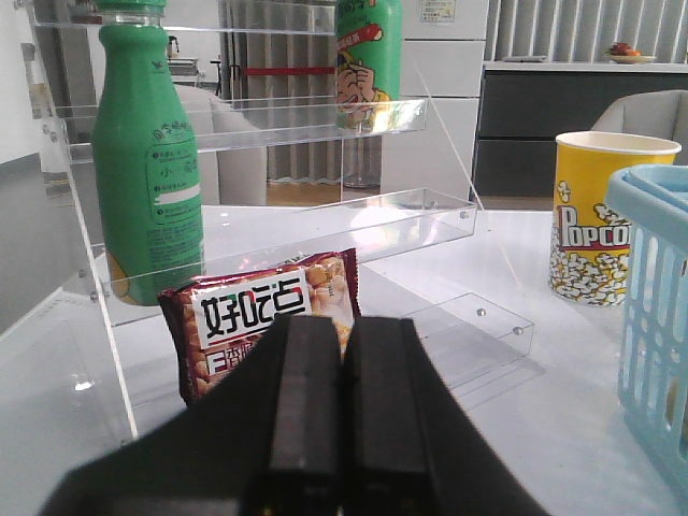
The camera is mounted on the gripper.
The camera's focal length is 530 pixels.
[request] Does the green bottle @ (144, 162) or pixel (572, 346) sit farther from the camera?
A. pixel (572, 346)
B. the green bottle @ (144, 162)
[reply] A.
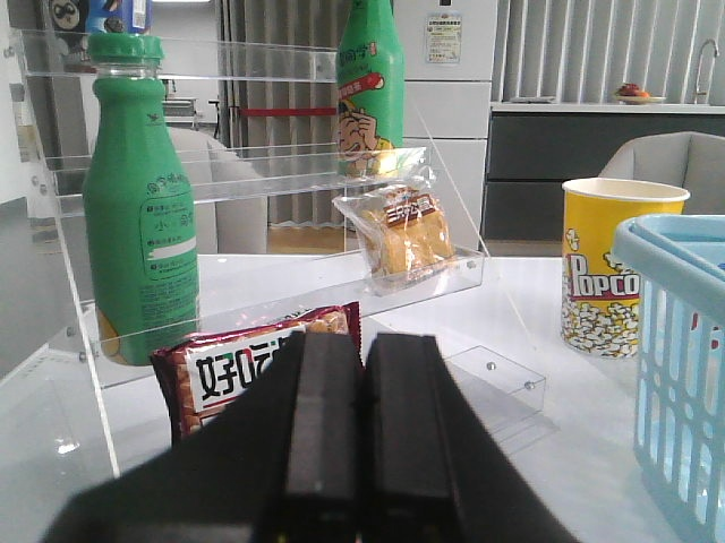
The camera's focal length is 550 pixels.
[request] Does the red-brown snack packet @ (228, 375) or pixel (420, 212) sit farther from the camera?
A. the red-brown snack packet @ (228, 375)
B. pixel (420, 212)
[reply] B.
